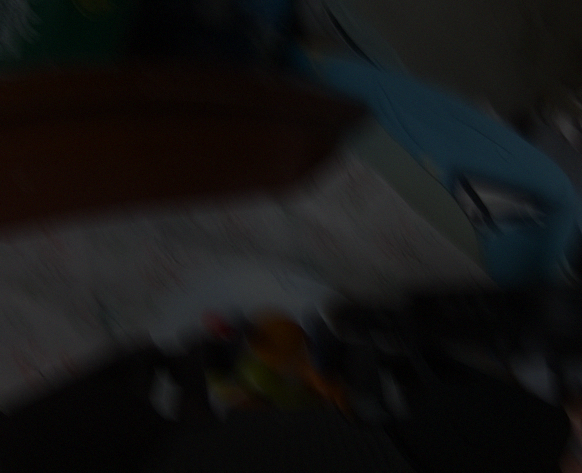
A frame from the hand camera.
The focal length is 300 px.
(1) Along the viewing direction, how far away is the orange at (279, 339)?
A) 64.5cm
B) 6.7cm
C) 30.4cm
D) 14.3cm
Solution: D
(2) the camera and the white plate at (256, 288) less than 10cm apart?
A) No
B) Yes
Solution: A
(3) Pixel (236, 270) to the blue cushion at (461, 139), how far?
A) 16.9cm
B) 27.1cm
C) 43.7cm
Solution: B
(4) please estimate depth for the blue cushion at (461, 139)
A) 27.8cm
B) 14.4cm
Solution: A
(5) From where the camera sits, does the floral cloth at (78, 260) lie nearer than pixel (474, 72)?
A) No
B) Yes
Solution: B
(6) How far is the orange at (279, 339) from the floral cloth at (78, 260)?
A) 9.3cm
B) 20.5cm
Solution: B
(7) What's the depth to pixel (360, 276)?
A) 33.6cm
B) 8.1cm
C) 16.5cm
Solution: A
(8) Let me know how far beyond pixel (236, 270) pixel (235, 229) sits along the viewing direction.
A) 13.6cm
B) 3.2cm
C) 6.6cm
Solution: C
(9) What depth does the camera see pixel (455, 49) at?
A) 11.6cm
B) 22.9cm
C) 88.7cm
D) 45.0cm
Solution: C
